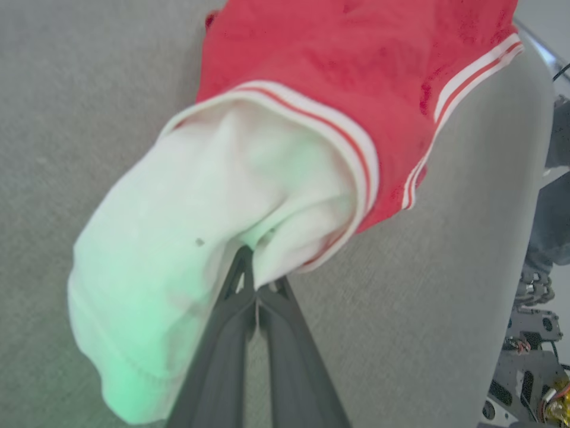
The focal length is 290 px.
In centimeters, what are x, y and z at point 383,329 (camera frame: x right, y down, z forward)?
(5.7, 6.7, 17.6)

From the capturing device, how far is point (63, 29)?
6.36 inches

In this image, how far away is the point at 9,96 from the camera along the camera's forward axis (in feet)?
0.448

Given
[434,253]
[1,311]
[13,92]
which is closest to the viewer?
[1,311]

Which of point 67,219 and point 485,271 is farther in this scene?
point 485,271

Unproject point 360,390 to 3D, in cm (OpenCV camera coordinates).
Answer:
(4.0, 9.4, 16.0)

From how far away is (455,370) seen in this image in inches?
7.63

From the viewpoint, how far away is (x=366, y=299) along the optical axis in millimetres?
176

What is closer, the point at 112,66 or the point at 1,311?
the point at 1,311

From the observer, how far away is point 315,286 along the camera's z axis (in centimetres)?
16.3

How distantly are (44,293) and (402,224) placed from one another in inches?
8.03

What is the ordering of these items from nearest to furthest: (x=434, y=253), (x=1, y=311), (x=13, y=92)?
(x=1, y=311) < (x=13, y=92) < (x=434, y=253)

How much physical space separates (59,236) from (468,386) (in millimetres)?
253

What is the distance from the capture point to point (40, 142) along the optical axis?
133mm

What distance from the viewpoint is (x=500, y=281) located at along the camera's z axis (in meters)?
0.236

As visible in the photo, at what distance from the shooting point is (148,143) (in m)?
0.151

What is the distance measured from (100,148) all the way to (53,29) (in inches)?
3.73

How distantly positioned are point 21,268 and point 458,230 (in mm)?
269

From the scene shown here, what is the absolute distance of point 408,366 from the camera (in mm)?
178

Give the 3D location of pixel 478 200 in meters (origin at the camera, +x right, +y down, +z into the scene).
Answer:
(0.160, -0.012, 0.251)

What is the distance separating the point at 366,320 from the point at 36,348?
160mm

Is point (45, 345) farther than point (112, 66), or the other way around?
point (112, 66)

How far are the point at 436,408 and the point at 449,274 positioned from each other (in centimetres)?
8.4
